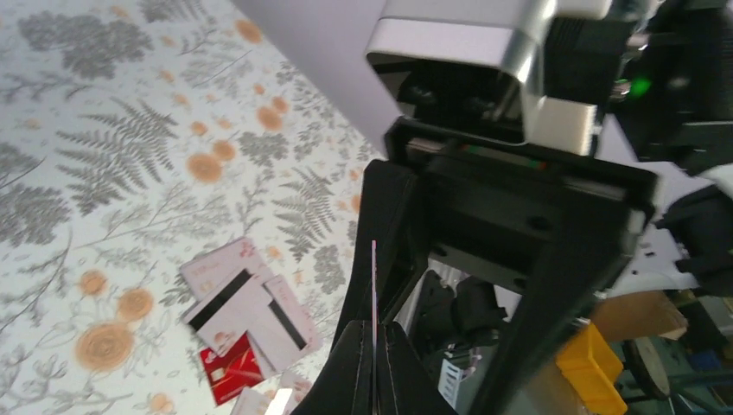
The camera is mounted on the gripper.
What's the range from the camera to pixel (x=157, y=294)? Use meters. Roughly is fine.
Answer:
About 0.36 m
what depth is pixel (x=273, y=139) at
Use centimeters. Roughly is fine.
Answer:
About 55 cm
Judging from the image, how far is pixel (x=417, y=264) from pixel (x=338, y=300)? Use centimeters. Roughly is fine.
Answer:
About 35 cm
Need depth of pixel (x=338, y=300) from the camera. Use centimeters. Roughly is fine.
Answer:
About 50 cm
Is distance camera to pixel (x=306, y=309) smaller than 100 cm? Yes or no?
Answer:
Yes
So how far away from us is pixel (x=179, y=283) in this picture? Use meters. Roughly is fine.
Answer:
About 0.37 m
